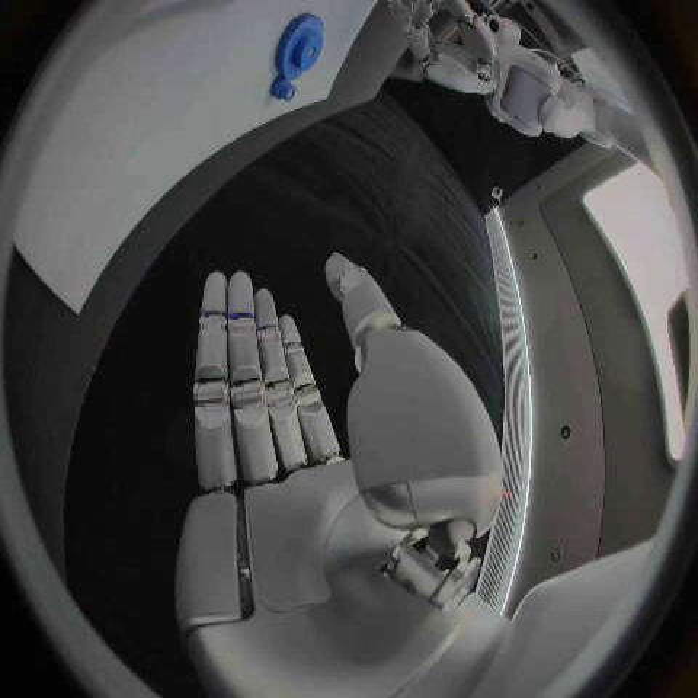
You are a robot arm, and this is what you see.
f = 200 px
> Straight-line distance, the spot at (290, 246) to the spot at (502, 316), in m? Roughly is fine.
2.15 meters
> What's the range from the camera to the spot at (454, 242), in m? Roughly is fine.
1.43 meters
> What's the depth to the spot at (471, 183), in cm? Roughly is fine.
235 centimeters
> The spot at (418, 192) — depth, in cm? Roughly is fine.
130 centimeters
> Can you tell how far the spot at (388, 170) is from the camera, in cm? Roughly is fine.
117 centimeters
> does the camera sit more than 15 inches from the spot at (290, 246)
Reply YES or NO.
YES
